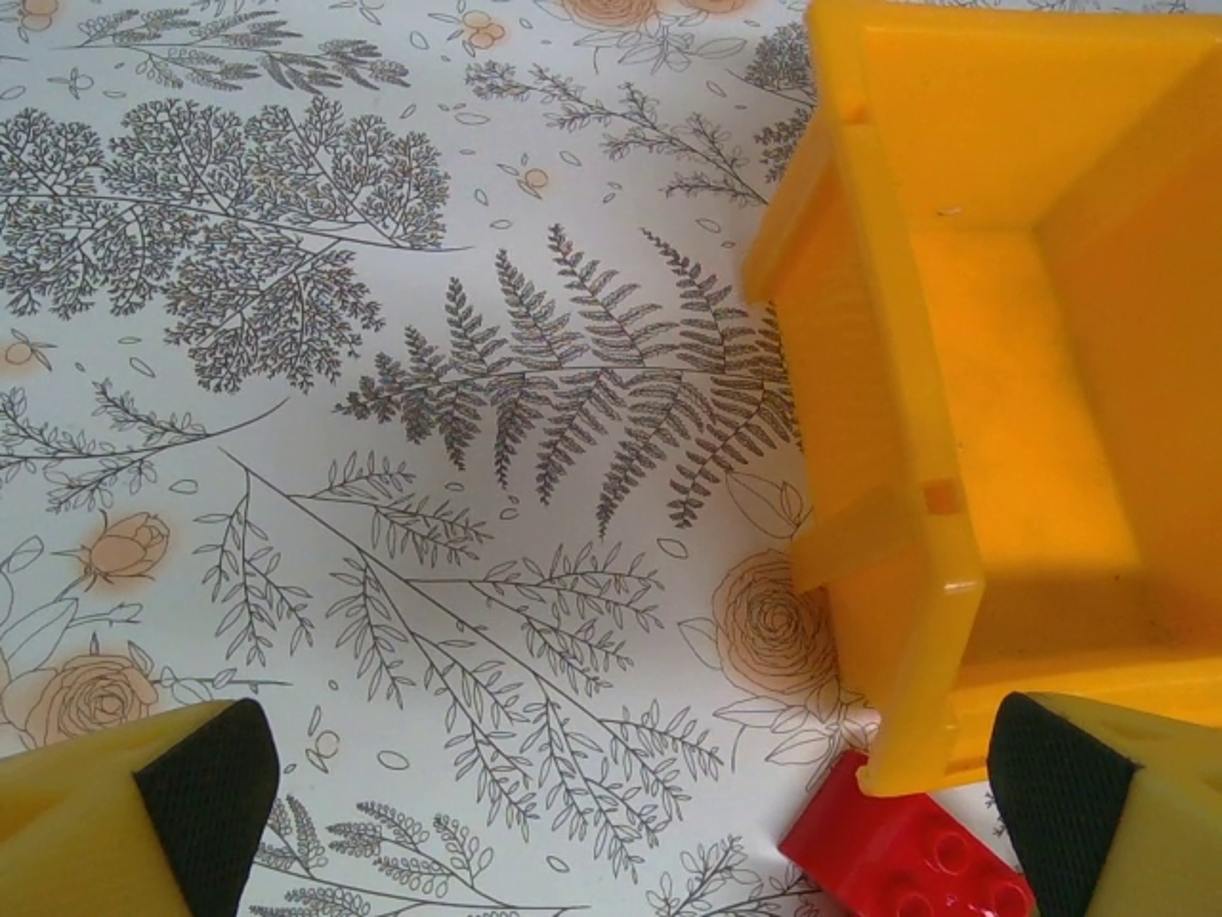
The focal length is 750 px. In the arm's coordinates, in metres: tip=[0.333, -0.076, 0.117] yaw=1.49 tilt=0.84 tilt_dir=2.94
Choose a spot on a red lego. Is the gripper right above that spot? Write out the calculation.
Red lego: pixel (907, 860)
Spot straight below the gripper: (574, 743)
Error right in the picture ≈ 0.076 m
Error up in the picture ≈ -0.027 m
Picture right, in the arm's axes = (cos(yaw), sin(yaw)) = (cos(1.49), sin(1.49)) = (0.081, 0.997)
Picture up, in the arm's axes = (-sin(yaw), cos(yaw)) = (-0.997, 0.081)
Move = error right × picture right + error up × picture up = 0.076 × (0.081, 0.997) + (-0.027) × (-0.997, 0.081) = (0.033, 0.074) m
Goal = tip + move = (0.333, -0.076) + (0.033, 0.074) = (0.366, -0.002) m
Length of the move = √(0.033² + 0.074²) = 0.081 m
Lined up (within 0.02 m)? 0.081 ≥ 0.02, so no
